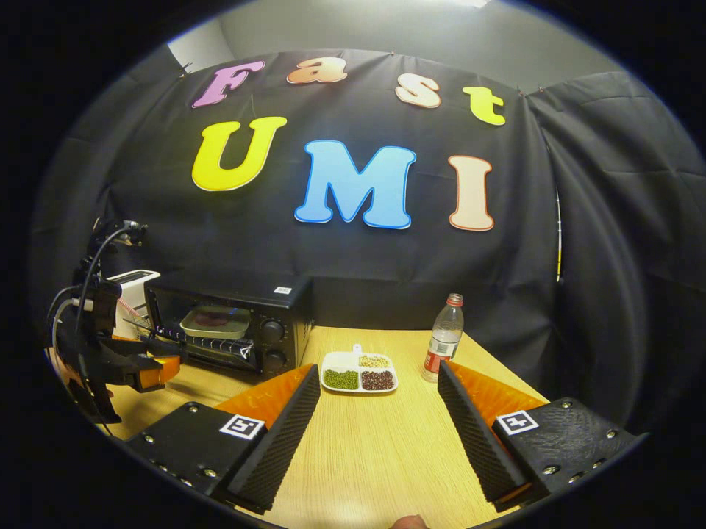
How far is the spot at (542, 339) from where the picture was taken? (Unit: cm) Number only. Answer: 63.4
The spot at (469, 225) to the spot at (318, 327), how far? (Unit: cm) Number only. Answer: 57.1
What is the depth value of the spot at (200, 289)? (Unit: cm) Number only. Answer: 37.5
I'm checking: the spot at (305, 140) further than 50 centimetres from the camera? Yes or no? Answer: yes
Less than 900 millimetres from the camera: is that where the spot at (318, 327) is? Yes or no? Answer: yes
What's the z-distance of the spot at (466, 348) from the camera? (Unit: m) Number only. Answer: 0.574
